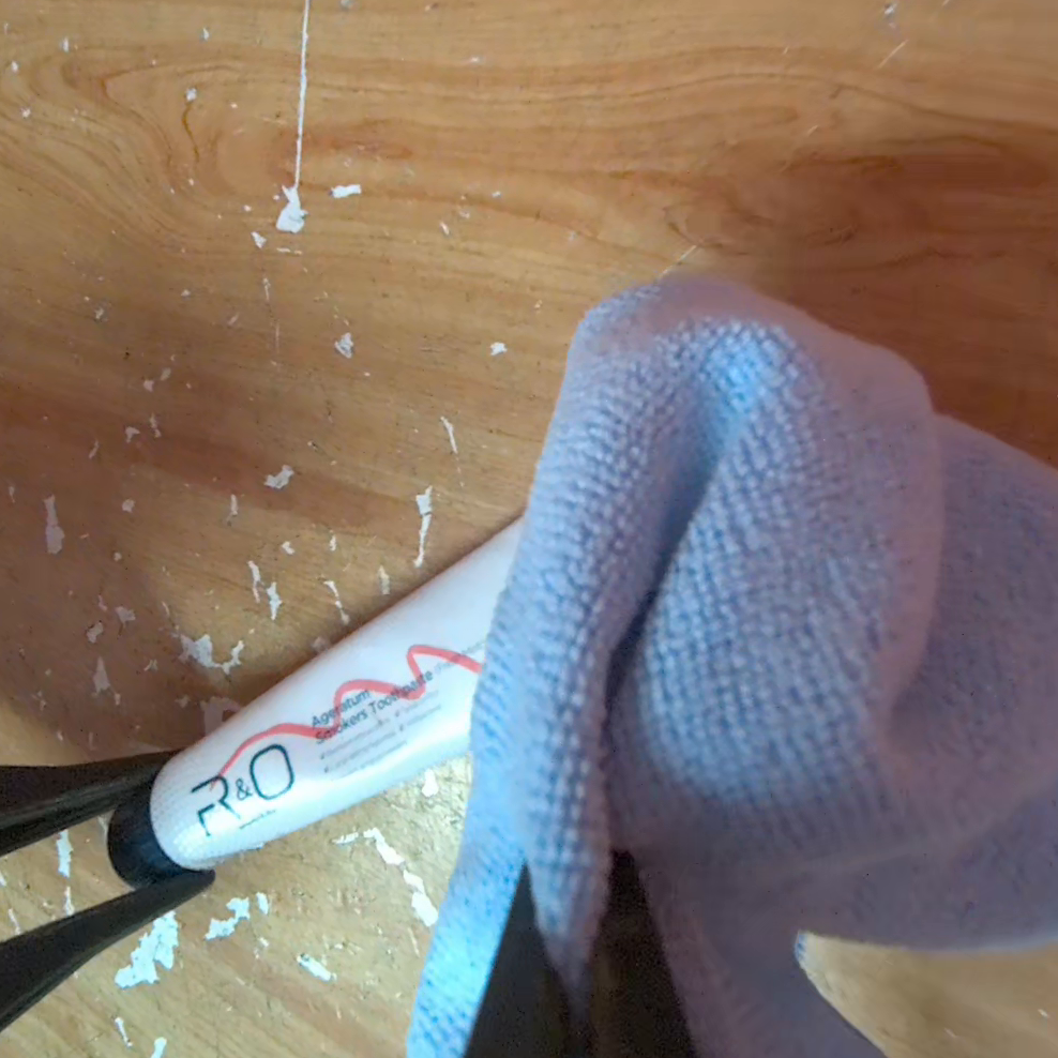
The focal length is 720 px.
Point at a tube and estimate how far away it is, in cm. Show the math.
Position in the image: (369, 714)
Edges: (300, 669), (382, 790)
Size in the image = √((382 − 300)² + (790 − 669)²) = 146 px
Physical size ≈ 3.7 cm
Distance = focal length × physical size ÷ size in the image = 720 × 3.7 ÷ 146 = 18.2 cm
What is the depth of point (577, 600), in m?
0.08
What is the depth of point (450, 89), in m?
0.20
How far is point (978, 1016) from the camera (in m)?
0.16
